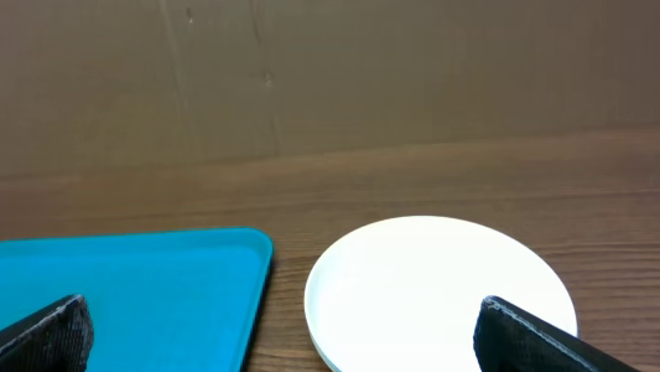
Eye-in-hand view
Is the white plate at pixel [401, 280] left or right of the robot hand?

right

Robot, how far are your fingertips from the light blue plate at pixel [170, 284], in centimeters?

34.2

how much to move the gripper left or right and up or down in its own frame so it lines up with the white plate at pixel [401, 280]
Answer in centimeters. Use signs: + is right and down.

[10.3, 16.0]

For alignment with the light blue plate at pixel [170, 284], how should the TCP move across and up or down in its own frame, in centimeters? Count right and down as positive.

[-11.4, 20.4]

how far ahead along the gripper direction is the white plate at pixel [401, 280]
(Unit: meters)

0.204

